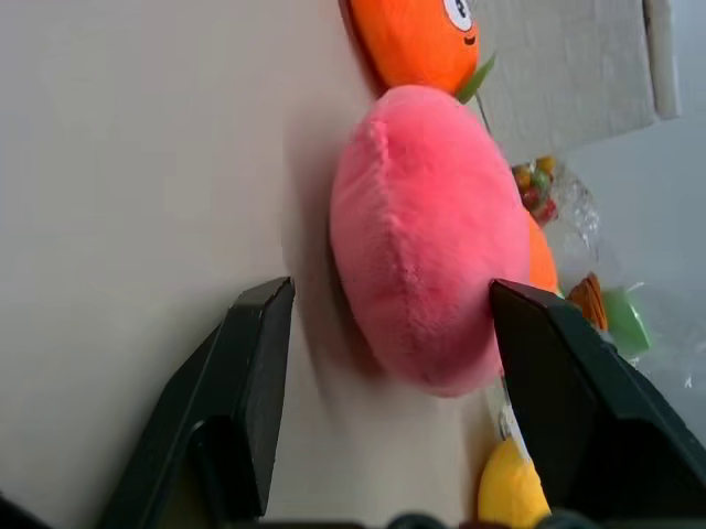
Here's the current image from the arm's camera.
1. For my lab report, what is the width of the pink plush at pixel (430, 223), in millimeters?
It's about 55 mm across.
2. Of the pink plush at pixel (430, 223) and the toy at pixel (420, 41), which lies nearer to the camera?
That would be the pink plush.
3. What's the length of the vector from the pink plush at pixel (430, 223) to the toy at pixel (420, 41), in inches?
Around 5.1 in.
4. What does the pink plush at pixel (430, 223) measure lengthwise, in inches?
I'd say 3.1 in.
